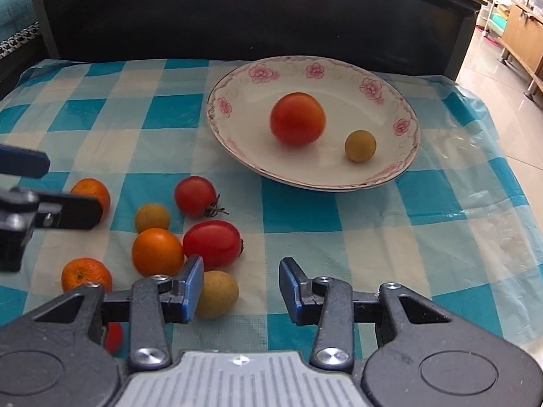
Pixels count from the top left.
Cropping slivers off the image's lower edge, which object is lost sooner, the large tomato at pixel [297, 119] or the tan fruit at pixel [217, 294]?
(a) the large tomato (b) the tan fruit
b
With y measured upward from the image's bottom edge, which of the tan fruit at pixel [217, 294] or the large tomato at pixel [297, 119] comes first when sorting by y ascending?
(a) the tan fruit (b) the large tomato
a
